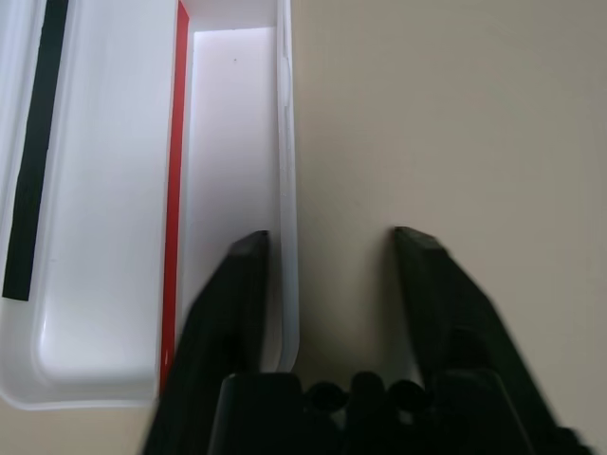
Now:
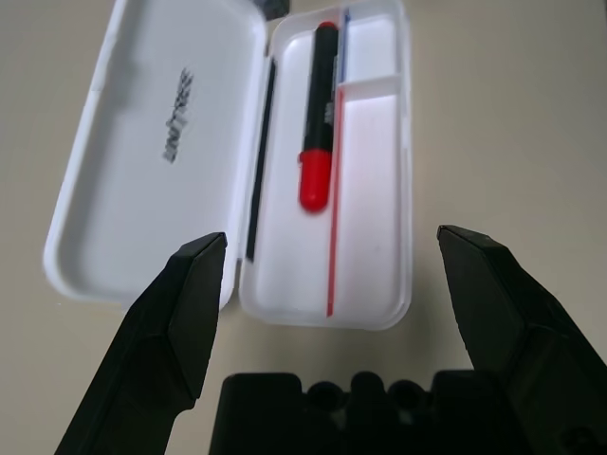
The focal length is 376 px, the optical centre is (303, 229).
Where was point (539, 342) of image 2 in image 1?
on the gripper
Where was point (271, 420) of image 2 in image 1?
on the gripper
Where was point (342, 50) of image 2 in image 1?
out of view
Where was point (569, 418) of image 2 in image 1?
on the gripper
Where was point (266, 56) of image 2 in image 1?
out of view
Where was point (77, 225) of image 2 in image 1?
out of view
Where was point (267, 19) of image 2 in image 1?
out of view
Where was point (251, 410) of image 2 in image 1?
on the gripper
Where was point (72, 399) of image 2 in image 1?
out of view
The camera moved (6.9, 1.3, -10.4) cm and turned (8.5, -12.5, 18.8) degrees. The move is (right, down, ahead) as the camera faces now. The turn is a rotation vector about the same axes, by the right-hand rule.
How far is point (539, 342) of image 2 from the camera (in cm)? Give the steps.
Same point in image 1: it moves with the camera, so can't triangulate
Depth by eye ≈ 7.3 cm
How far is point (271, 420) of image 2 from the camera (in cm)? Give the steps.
Same point in image 1: it moves with the camera, so can't triangulate
Depth by eye ≈ 5.8 cm
